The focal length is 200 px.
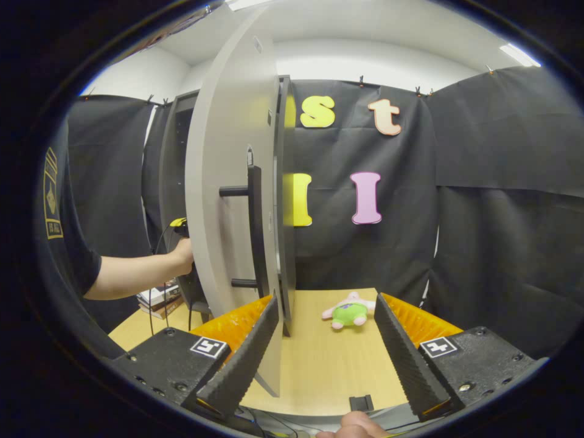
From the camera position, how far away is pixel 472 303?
1.955 ft

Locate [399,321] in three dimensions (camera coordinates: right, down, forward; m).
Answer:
(0.061, 0.070, 0.088)

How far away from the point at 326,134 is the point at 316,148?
0.388 ft

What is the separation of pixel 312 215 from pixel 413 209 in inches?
23.93

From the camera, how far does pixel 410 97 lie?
3.011 ft

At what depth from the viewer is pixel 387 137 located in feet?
3.242

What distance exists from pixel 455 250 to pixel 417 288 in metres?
0.422

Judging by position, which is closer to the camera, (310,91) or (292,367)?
(292,367)

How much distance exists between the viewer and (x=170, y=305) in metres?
0.581

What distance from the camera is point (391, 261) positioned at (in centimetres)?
103.6

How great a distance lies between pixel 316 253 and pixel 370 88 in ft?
4.234

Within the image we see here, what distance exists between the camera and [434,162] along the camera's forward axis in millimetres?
936

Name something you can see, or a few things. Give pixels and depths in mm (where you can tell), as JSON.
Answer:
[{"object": "small black block", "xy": [361, 402]}, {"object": "grey cabinet door", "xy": [225, 201]}, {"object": "wooden table", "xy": [328, 365], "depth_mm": 405}]

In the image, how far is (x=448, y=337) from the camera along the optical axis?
54 mm

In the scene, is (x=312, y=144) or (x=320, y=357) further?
(x=312, y=144)

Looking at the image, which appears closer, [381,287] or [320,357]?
[320,357]

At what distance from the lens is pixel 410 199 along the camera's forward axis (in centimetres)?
99.0

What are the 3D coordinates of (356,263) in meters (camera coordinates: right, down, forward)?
(0.372, 0.293, 1.063)
